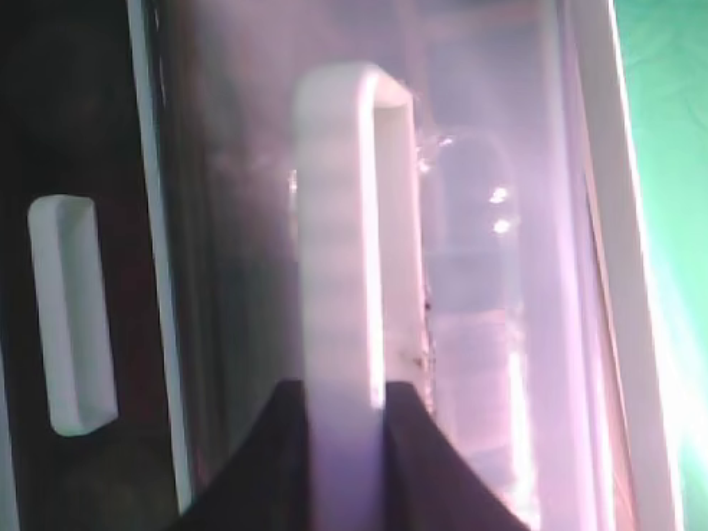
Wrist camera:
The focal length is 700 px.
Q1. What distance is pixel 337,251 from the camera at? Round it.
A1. 0.10 metres

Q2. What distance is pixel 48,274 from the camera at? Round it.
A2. 0.29 metres

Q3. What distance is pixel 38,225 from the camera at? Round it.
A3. 0.30 metres

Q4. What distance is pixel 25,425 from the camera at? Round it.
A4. 0.33 metres

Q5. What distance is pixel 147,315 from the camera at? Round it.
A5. 0.32 metres

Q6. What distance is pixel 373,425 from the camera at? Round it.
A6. 0.10 metres

